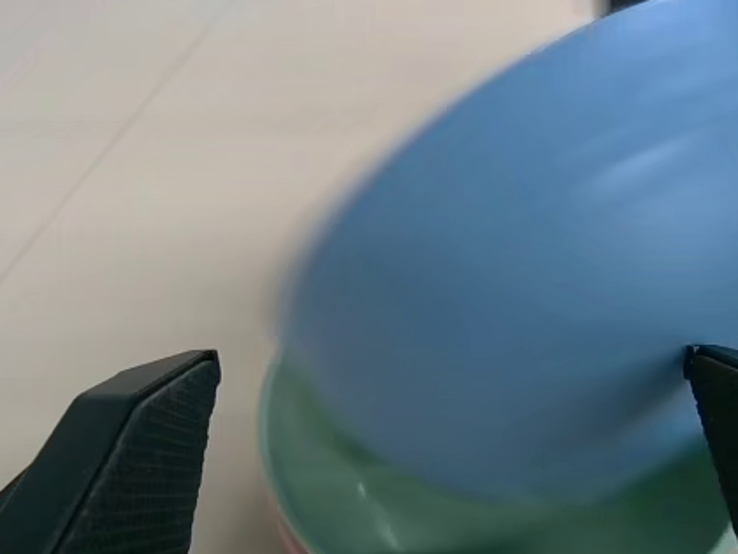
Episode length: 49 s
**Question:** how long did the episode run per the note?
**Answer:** The episode ran for 49 s.

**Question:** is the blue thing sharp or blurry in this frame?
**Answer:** Blurry, especially along its edge.

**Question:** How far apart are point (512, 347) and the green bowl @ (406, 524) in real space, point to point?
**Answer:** Approx. 0.137 metres

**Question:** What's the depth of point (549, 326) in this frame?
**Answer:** Approx. 0.094 metres

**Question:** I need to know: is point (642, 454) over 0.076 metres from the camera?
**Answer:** Yep

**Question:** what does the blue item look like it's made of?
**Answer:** It looks like smooth, slightly glossy plastic or glazed ceramic.

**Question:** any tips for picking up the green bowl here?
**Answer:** Get the blue item clear of it first, then grip the green bowl gently by its rim.

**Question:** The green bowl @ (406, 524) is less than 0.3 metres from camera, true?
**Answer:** Yep

